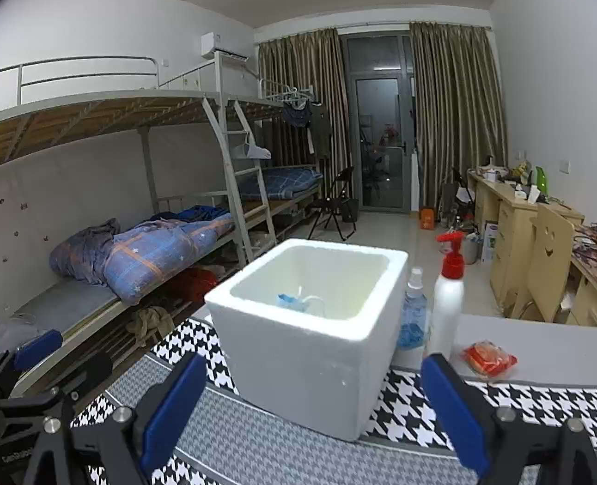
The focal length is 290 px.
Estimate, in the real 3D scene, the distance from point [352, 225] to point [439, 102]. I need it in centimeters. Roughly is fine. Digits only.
198
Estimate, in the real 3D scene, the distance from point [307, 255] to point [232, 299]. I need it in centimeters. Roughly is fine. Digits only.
14
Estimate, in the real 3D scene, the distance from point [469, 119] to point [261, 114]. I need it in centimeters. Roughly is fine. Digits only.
255
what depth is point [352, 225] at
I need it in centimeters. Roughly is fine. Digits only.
341
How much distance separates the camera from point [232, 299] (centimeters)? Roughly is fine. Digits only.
27
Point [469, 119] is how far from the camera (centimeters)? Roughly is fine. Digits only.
284
